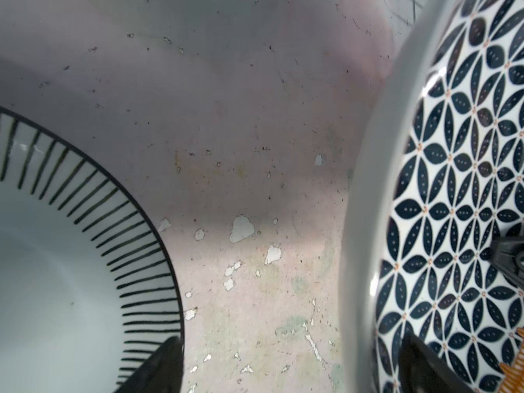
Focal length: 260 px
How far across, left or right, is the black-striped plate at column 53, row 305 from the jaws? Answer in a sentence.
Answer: With respect to the gripper tips, the lateral displacement of the black-striped plate at column 53, row 305 is 11.6 centimetres to the left.
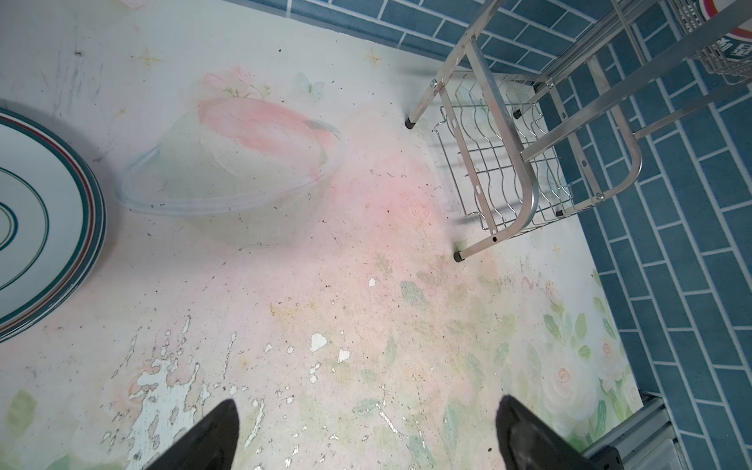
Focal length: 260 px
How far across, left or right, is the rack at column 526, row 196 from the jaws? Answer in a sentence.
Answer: With respect to the gripper tips, the lateral displacement of the rack at column 526, row 196 is 17.7 centimetres to the right.
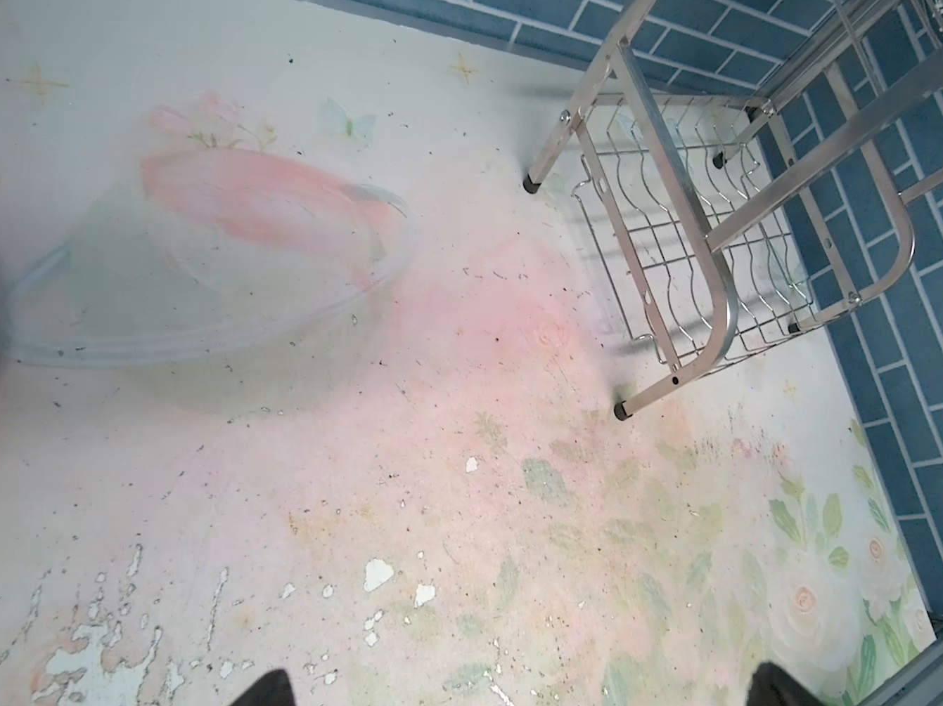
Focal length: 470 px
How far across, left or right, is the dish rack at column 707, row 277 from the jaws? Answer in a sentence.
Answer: With respect to the gripper tips, the lateral displacement of the dish rack at column 707, row 277 is 12.4 centimetres to the right.
